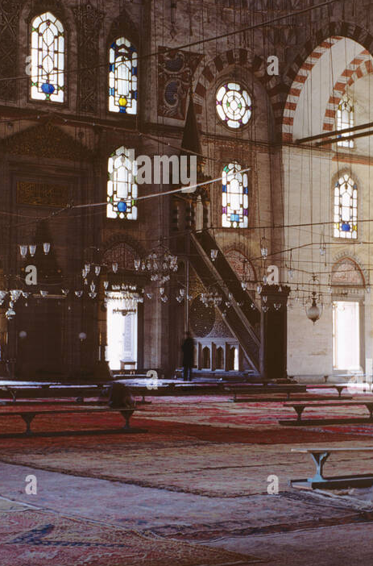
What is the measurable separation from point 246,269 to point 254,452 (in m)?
16.1

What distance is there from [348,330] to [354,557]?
2339 centimetres

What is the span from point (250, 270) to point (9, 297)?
22.2ft

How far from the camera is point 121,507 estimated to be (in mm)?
5547

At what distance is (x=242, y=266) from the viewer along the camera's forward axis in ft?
80.5

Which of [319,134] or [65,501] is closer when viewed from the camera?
[65,501]

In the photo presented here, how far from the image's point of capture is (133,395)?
56.4 ft

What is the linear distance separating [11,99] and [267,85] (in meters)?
6.93

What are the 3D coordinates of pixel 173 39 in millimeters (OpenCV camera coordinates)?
(-286, -5453, 23016)

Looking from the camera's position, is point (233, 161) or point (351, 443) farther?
point (233, 161)

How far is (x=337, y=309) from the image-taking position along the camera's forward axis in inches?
1061

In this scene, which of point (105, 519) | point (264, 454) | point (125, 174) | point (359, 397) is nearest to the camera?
point (105, 519)

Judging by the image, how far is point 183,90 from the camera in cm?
2323

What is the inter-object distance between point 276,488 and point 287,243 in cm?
1866

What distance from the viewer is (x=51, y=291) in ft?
68.7

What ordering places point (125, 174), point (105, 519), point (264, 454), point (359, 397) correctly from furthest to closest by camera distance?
point (125, 174)
point (359, 397)
point (264, 454)
point (105, 519)

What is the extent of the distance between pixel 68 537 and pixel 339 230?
22.1m

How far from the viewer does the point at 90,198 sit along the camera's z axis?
72.2 ft

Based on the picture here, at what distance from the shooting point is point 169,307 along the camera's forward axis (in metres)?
22.8

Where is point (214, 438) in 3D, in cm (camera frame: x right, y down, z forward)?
(26, 144, 981)

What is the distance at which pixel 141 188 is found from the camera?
23013 mm

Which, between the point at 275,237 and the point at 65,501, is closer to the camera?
the point at 65,501

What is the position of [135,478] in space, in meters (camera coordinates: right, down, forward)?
(-0.33, 1.24, 6.74)
